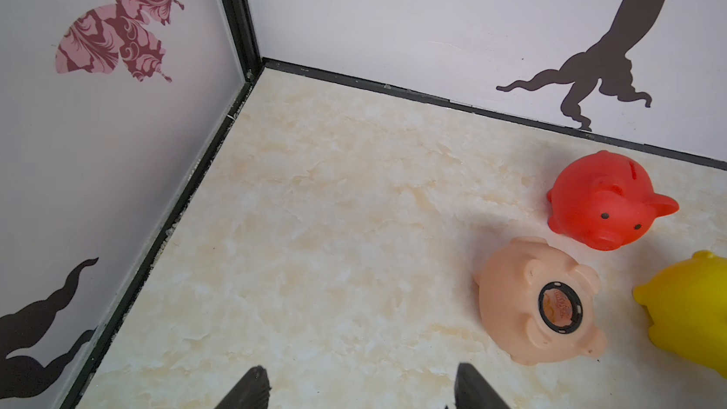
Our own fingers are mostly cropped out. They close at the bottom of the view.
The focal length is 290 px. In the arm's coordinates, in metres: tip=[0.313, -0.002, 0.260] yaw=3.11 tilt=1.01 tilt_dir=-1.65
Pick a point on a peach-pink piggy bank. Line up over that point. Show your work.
Peach-pink piggy bank: pixel (539, 290)
Where the gripper would land: (343, 396)
Error right in the image ≈ 0.181 m
Error up in the image ≈ 0.078 m
Image right, in the arm's axes = (cos(yaw), sin(yaw)) = (cos(3.11), sin(3.11)) = (-1.000, 0.032)
Image up, in the arm's axes = (-sin(yaw), cos(yaw)) = (-0.032, -1.000)
Move = error right × image right + error up × image up = 0.181 × (-1.000, 0.032) + 0.078 × (-0.032, -1.000) = (-0.183, -0.072) m
Goal = tip + move = (0.313, -0.002) + (-0.183, -0.072) = (0.130, -0.074) m
Length of the move = √((-0.183)² + (-0.072)²) = 0.197 m
Lined up to begin with (within 0.02 m)? 0.197 ≥ 0.02, so no
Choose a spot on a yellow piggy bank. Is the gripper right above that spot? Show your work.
Yellow piggy bank: pixel (701, 316)
Where the gripper would land: (343, 396)
Error right in the image ≈ 0.374 m
Error up in the image ≈ 0.064 m
Image right, in the arm's axes = (cos(yaw), sin(yaw)) = (cos(3.11), sin(3.11)) = (-1.000, 0.032)
Image up, in the arm's axes = (-sin(yaw), cos(yaw)) = (-0.032, -1.000)
Move = error right × image right + error up × image up = 0.374 × (-1.000, 0.032) + 0.064 × (-0.032, -1.000) = (-0.376, -0.052) m
Goal = tip + move = (0.313, -0.002) + (-0.376, -0.052) = (-0.063, -0.054) m
Length of the move = √((-0.376)² + (-0.052)²) = 0.380 m
Lined up (within 0.02 m)? 0.380 ≥ 0.02, so no
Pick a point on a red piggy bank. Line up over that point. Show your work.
Red piggy bank: pixel (605, 202)
Where the gripper would land: (343, 396)
Error right in the image ≈ 0.301 m
Error up in the image ≈ 0.181 m
Image right, in the arm's axes = (cos(yaw), sin(yaw)) = (cos(3.11), sin(3.11)) = (-1.000, 0.032)
Image up, in the arm's axes = (-sin(yaw), cos(yaw)) = (-0.032, -1.000)
Move = error right × image right + error up × image up = 0.301 × (-1.000, 0.032) + 0.181 × (-0.032, -1.000) = (-0.307, -0.171) m
Goal = tip + move = (0.313, -0.002) + (-0.307, -0.171) = (0.006, -0.173) m
Length of the move = √((-0.307)² + (-0.171)²) = 0.351 m
Lined up to begin with (within 0.02 m)? 0.351 ≥ 0.02, so no
